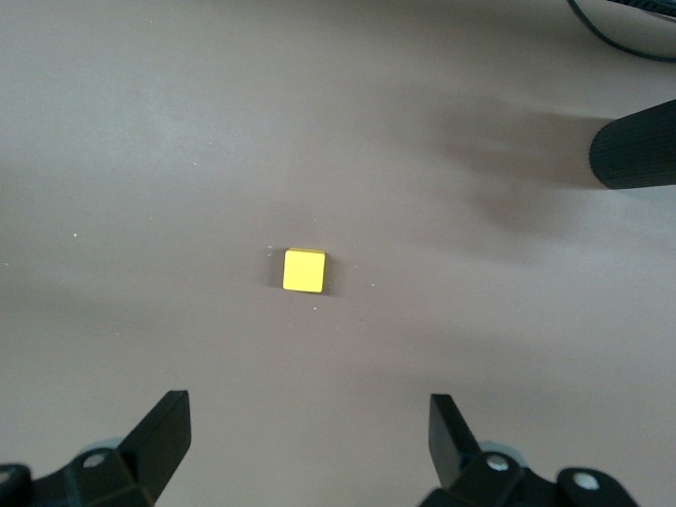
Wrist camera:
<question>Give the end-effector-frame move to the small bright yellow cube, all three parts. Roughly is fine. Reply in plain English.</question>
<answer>The move is 0.03 m to the left, 0.01 m up and 0.36 m forward.</answer>
